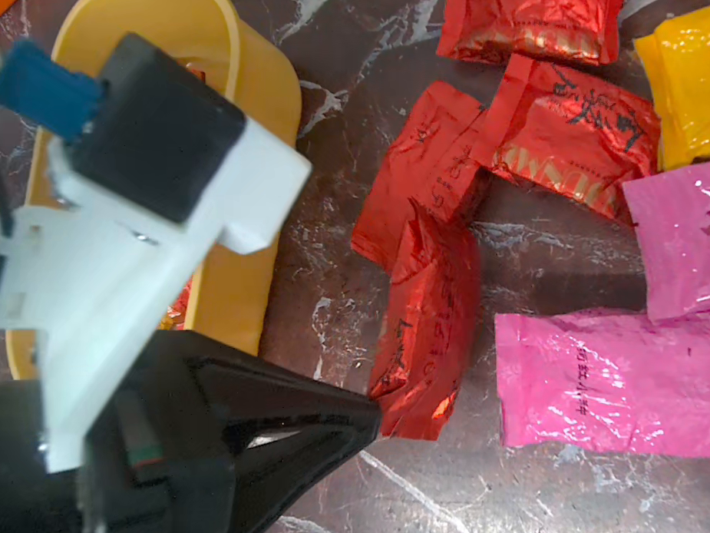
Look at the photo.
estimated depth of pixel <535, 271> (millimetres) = 252
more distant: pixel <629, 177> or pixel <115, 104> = pixel <629, 177>
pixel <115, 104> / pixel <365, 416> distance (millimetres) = 131
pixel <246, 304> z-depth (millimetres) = 327
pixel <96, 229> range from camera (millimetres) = 147
